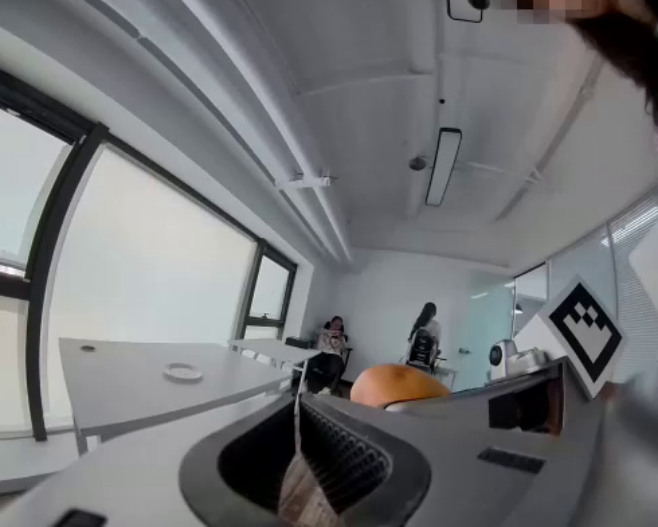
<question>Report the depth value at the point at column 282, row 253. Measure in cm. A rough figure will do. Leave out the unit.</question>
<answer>234</answer>
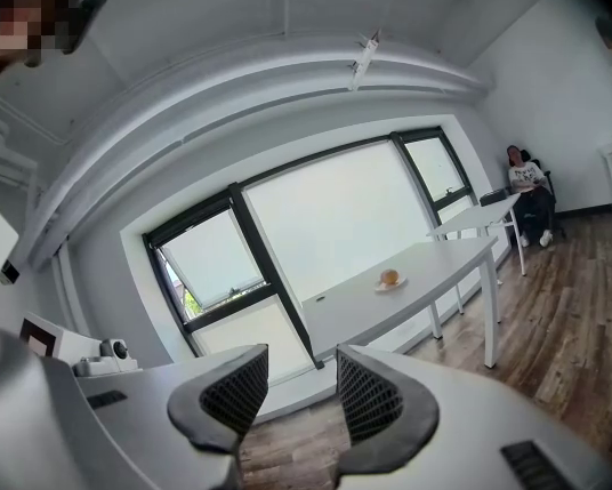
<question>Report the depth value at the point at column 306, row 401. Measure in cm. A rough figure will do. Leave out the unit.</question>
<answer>94</answer>
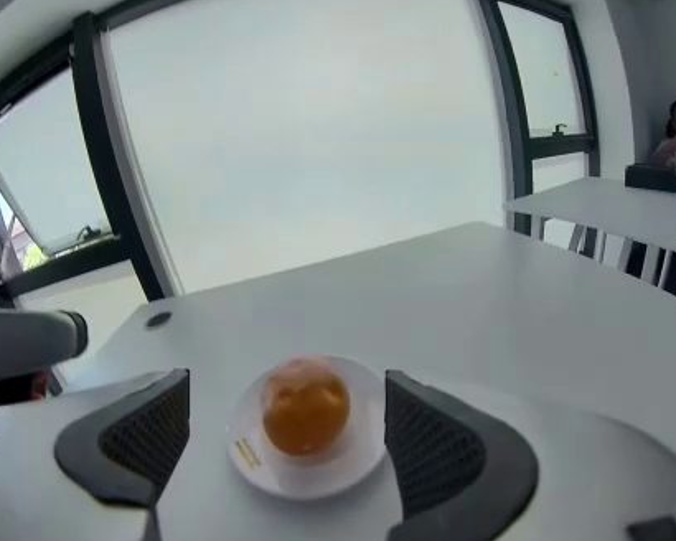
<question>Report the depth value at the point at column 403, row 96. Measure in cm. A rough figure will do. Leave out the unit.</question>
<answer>81</answer>
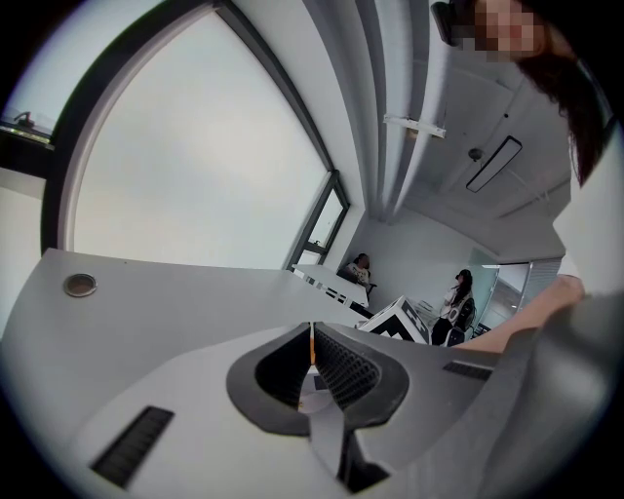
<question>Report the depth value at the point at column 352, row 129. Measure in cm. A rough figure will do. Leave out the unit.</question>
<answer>78</answer>
